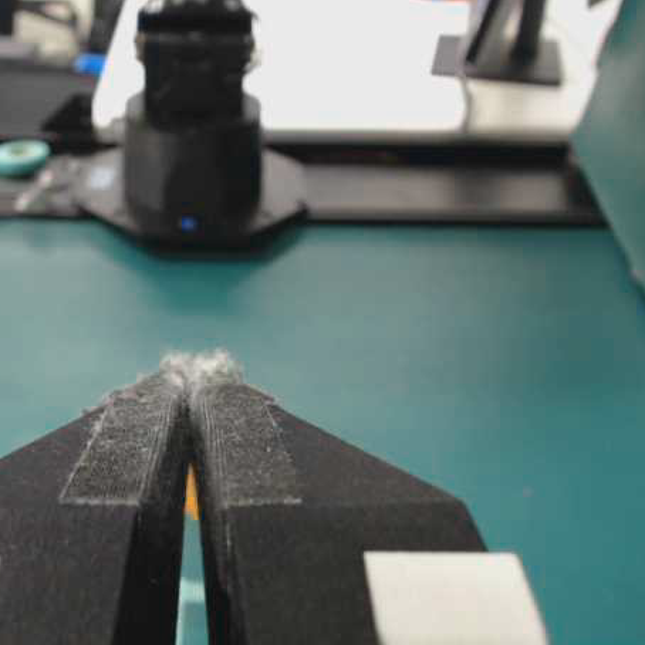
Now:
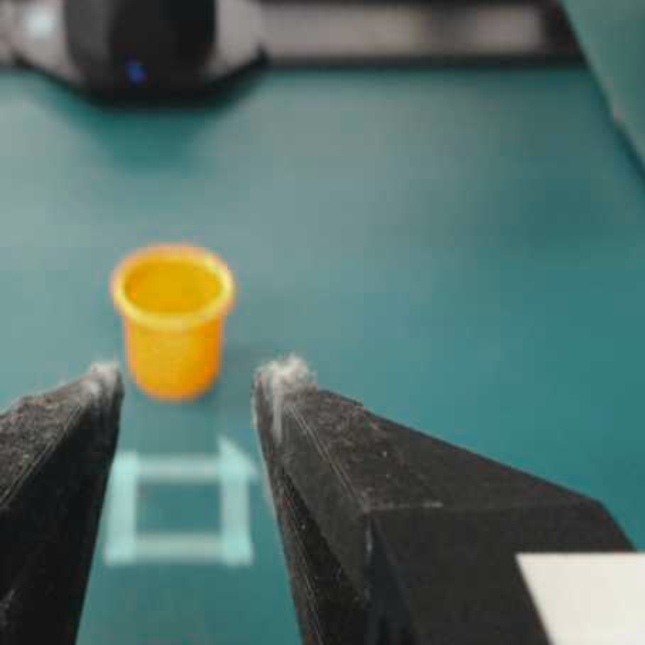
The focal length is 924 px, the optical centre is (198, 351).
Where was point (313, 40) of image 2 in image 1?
[350, 199]
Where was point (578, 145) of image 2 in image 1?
[600, 300]
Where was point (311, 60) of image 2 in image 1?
[348, 217]
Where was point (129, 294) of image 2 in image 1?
hidden
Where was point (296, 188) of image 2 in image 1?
[334, 332]
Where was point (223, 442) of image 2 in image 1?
hidden
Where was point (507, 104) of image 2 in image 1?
[532, 260]
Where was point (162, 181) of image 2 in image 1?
[210, 322]
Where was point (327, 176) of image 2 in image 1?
[363, 322]
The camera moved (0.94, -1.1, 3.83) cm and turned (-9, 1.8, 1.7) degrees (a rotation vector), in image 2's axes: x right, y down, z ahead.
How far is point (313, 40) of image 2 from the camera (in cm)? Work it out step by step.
Same point in image 1: (350, 199)
Lens distortion: small
Without the rotation = (350, 199) rotated by (9, -1.8, -1.7) degrees = (319, 42)
Disparity in x = 319 - 313 = 6 px, too small to triangulate
Estimated depth ≈ 79.0 cm
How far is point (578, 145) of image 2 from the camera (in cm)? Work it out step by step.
Same point in image 1: (600, 300)
Lens distortion: small
Without the rotation = (600, 300) rotated by (9, -1.8, -1.7) degrees = (570, 142)
Disparity in x = 570 - 578 = -8 px, too small to triangulate
Estimated depth ≈ 68.9 cm
